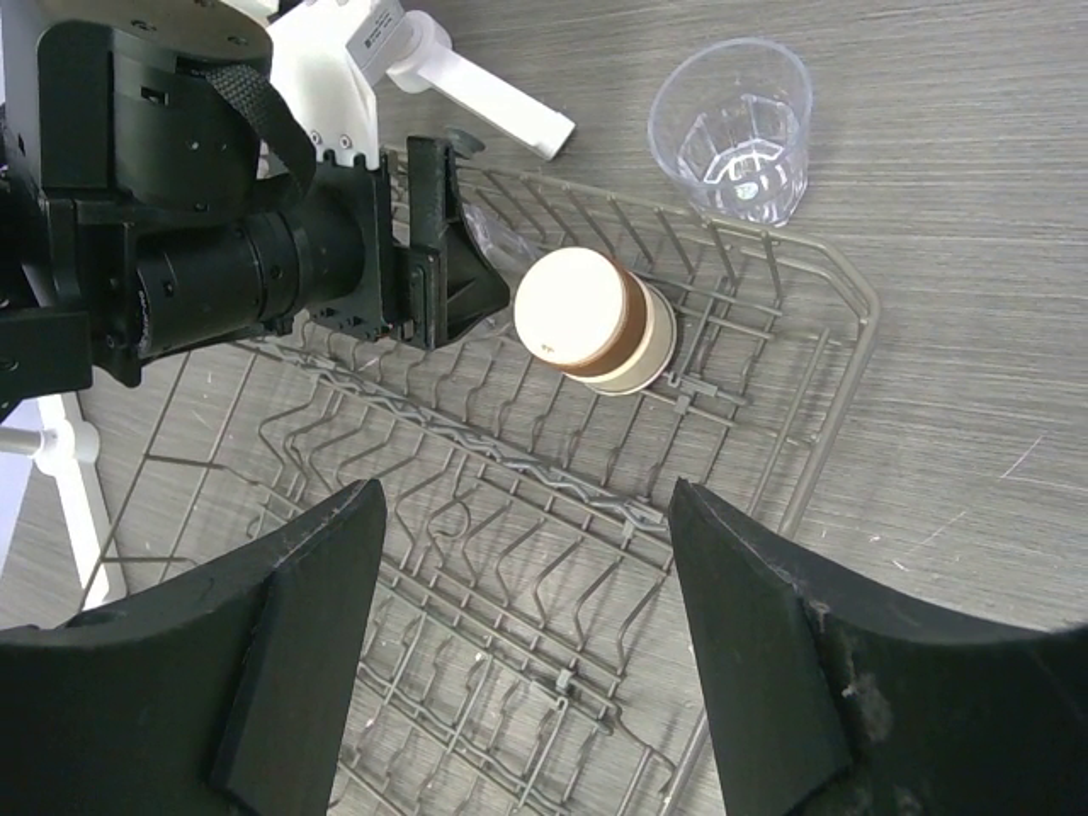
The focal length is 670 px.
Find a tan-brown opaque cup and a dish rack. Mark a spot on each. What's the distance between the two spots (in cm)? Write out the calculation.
Tan-brown opaque cup: at (602, 327), depth: about 35.0 cm
Dish rack: at (527, 684), depth: about 43.3 cm
Offset in the image plane: about 22.4 cm
Depth offset = 43.3 - 35.0 = 8.3 cm
Straight-line distance = sqrt(offset in the image plane^2 + depth offset^2) = sqrt(22.4^2 + 8.3^2) = 23.9 cm
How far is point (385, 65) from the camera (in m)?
0.483
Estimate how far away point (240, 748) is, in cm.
7.9
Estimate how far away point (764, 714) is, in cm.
9.2
